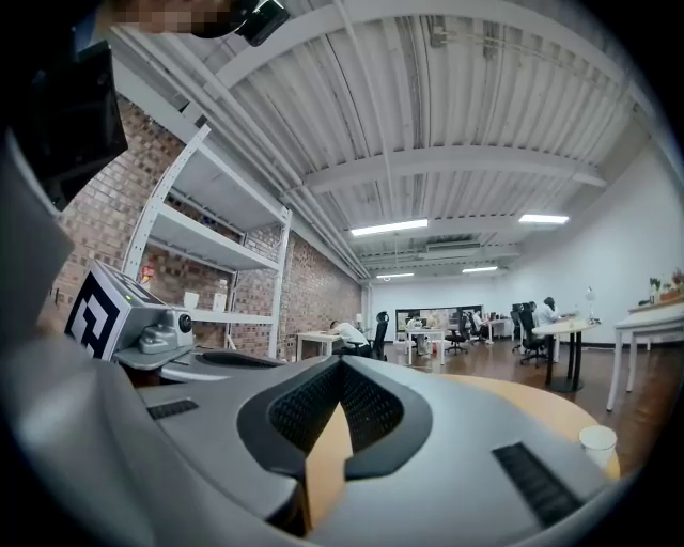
the surface at <331, 305> to the surface at <310, 144> straight line	2.9 m
the surface at <447, 175> distance from viewpoint	1.8 m
less depth (the surface at <310, 144> vs the surface at <403, 245>)	the surface at <310, 144>
dist the surface at <403, 245> to the surface at <215, 214>	3.8 m
